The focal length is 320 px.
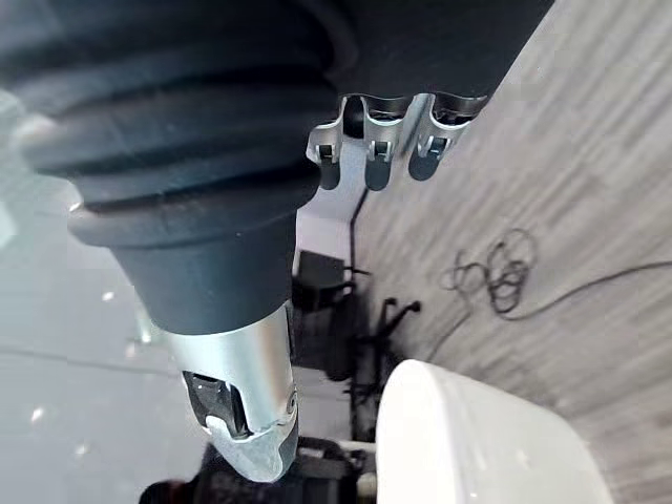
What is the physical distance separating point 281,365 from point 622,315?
2.906ft

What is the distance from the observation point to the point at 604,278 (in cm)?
75.8

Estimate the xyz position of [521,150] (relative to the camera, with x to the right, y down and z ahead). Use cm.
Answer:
(68.8, -39.4, 112.8)

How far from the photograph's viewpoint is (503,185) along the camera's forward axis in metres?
1.190

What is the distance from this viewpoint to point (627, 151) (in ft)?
2.489

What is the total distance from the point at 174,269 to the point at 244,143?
0.101 feet

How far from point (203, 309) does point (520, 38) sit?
95 millimetres

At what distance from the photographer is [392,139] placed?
0.146 m

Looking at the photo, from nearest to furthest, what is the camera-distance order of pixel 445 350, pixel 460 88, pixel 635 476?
pixel 460 88, pixel 635 476, pixel 445 350

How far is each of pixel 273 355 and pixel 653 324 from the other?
87.1cm

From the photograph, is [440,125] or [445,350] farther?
[445,350]

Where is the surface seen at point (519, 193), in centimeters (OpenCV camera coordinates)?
(66.2, -23.6, 109.8)

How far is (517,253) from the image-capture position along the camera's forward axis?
1053mm

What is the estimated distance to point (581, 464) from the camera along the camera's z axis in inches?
26.30

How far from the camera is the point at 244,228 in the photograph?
6.0 cm

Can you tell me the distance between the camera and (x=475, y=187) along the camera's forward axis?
1.366 meters

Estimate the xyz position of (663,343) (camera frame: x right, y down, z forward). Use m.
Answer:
(0.660, 0.161, 0.612)

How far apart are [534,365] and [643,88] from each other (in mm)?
742

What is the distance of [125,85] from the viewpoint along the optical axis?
0.044 meters

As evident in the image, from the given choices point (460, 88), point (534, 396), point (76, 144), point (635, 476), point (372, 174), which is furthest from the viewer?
point (534, 396)

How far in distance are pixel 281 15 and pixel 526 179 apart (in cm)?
125.7

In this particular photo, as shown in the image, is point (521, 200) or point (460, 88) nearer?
point (460, 88)

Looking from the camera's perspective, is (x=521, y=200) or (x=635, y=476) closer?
(x=635, y=476)
